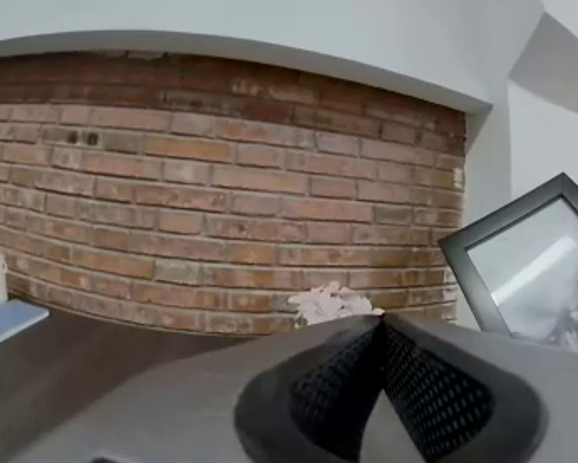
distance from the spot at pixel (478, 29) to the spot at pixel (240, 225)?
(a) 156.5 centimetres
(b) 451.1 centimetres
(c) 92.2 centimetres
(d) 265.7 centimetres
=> c
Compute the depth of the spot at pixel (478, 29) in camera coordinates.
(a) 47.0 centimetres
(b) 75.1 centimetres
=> a
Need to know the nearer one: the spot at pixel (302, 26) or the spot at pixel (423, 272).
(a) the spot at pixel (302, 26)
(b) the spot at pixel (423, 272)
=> a
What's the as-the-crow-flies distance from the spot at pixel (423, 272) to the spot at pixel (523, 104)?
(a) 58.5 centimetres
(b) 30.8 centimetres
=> a
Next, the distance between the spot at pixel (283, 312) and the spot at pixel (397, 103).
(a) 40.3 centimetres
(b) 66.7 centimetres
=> b
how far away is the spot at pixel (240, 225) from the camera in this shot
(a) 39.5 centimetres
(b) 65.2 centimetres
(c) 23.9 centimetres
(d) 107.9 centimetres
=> b
